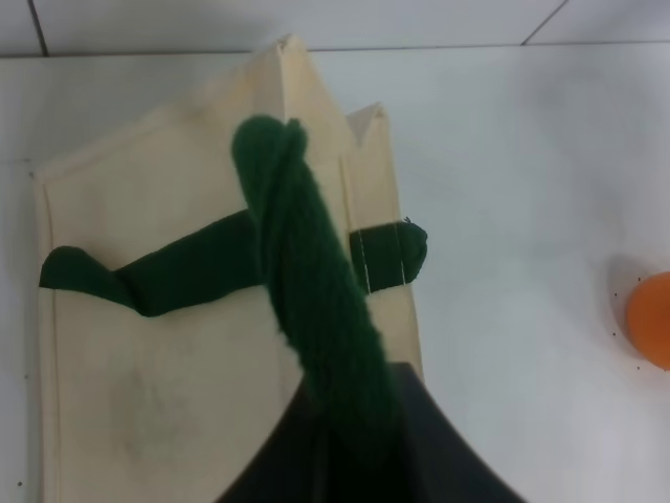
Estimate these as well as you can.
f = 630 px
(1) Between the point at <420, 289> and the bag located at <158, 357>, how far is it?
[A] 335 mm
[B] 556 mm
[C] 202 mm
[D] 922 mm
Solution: C
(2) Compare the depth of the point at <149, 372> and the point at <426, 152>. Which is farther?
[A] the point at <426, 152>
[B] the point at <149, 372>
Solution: A
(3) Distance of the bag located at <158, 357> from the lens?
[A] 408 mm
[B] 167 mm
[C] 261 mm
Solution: A
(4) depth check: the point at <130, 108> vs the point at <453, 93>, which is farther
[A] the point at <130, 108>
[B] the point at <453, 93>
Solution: B
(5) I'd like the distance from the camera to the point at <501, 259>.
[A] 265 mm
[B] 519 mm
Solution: B
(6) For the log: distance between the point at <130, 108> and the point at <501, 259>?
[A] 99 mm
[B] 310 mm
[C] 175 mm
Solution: B
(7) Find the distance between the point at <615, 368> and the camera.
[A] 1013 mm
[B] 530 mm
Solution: B
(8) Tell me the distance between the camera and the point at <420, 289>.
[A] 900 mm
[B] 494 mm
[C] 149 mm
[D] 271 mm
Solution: B
